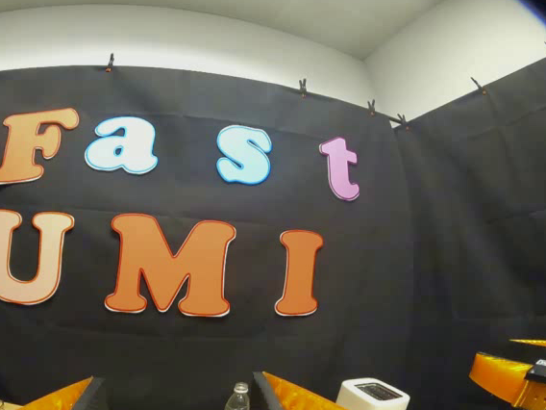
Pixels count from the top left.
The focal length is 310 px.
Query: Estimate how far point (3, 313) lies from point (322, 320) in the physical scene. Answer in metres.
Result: 1.026 metres
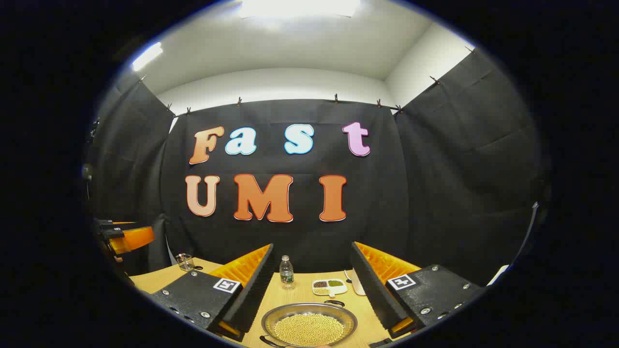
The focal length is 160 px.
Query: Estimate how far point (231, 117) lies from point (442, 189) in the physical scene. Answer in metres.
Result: 1.485 metres
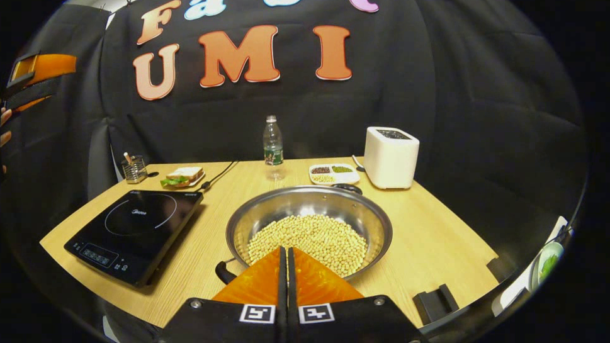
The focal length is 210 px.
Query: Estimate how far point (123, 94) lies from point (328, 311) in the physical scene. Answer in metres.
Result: 1.179 metres
